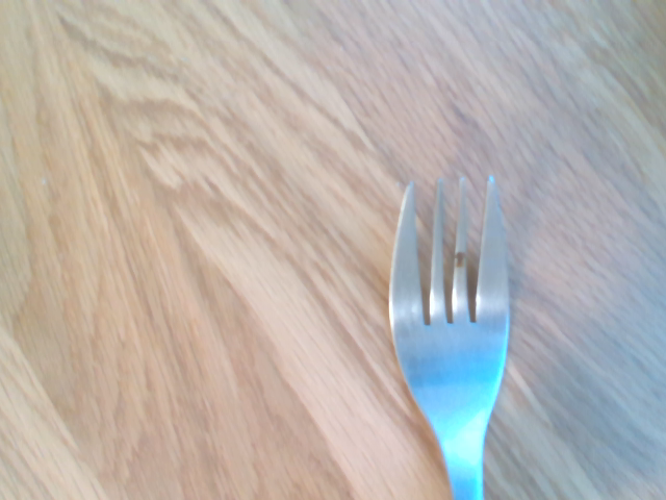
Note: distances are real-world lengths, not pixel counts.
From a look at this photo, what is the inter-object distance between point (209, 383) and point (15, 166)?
76 millimetres

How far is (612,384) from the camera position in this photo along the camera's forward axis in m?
0.155

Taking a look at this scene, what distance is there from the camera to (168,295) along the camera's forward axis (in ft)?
0.534

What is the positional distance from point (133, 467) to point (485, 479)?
0.089m

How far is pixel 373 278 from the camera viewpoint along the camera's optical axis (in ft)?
0.524

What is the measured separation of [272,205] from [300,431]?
5.8cm

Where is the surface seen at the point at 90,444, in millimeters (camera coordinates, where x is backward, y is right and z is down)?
(-163, -63, 51)

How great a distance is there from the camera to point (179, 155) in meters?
0.163

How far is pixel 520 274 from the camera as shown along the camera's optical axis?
0.157 meters

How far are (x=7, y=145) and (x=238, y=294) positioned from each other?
0.072 m

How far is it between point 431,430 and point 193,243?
3.01 inches

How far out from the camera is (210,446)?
16.1 cm

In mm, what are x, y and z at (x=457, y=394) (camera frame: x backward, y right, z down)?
(-151, 29, 36)

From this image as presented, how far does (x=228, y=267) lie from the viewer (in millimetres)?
162

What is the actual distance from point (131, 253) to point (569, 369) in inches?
4.48

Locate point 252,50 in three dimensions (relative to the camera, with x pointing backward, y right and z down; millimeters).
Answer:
(-163, -21, -50)

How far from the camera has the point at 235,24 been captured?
0.535ft

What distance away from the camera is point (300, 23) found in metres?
0.162
